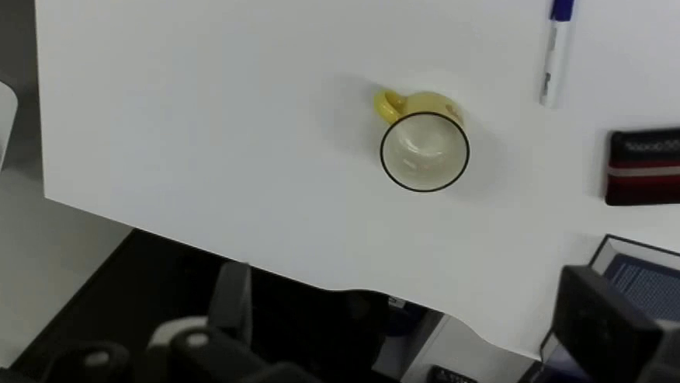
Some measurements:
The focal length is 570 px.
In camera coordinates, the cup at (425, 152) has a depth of 69.9 centimetres.
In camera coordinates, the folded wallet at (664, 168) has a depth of 66.3 centimetres.
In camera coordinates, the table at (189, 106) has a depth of 75.5 centimetres.
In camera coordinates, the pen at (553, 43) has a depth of 63.6 centimetres.
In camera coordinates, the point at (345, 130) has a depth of 73.3 centimetres.
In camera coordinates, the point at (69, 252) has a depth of 114.0 centimetres.
